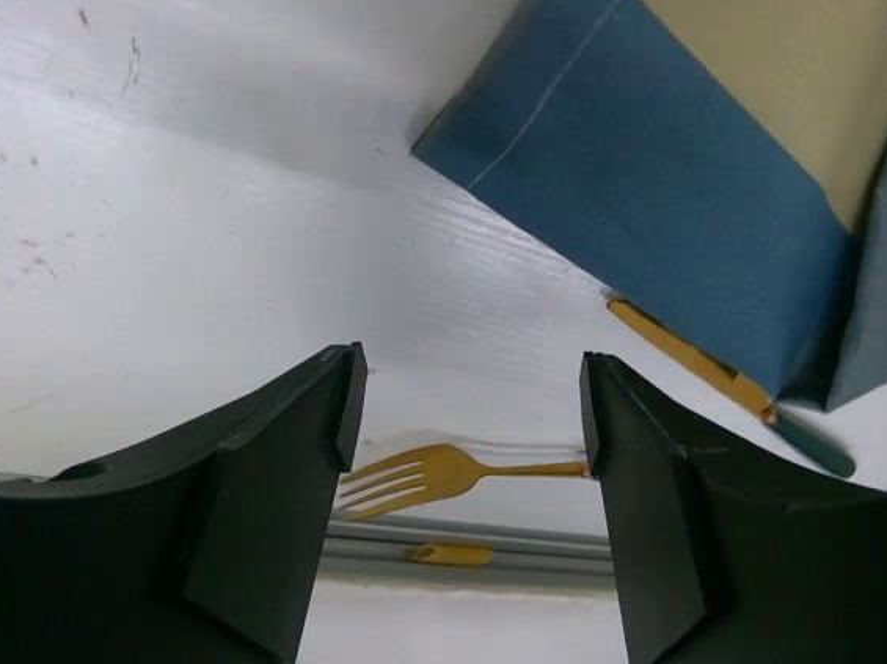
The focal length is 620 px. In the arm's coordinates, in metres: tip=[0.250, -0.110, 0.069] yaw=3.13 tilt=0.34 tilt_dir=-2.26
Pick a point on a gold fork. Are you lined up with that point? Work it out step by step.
Gold fork: pixel (438, 471)
Going straight down, the gripper lands at: (434, 240)
Gap right in the picture ≈ -0.004 m
Gap up in the picture ≈ -0.108 m
Picture right, in the arm's axes = (cos(yaw), sin(yaw)) = (cos(3.13), sin(3.13)) = (-1.000, 0.012)
Picture up, in the arm's axes = (-sin(yaw), cos(yaw)) = (-0.012, -1.000)
Move = gap right × picture right + gap up × picture up = -0.004 × (-1.000, 0.012) + (-0.108) × (-0.012, -1.000) = (0.005, 0.108) m
New position = tip + move = (0.250, -0.110) + (0.005, 0.108) = (0.255, -0.002) m
Length of the move = √(0.005² + 0.108²) = 0.108 m
Lined up (within 0.02 m)? 0.108 ≥ 0.02, so no
